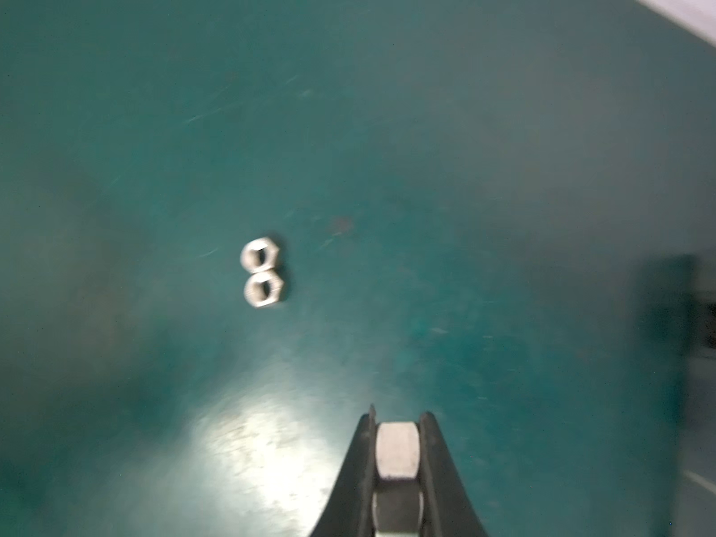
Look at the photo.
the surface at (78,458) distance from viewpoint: 0.259 m
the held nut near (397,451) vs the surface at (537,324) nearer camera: the held nut near (397,451)
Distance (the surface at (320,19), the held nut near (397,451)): 0.323 m
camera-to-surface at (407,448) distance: 0.079 m
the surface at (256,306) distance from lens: 0.248 m
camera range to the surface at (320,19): 0.272 m
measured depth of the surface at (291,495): 0.225 m
